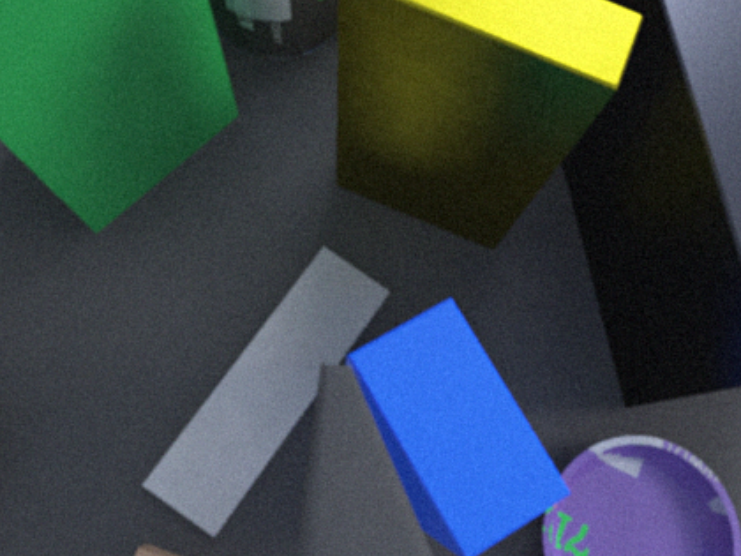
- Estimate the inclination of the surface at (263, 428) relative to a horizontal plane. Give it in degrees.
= 0
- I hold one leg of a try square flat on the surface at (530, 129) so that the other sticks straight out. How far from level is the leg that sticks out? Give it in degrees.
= 0
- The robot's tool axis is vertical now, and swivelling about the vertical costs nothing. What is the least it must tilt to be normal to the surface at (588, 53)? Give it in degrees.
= 0
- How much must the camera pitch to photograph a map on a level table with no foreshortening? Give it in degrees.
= 17
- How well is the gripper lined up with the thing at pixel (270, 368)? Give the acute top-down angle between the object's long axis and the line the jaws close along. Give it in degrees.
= 57
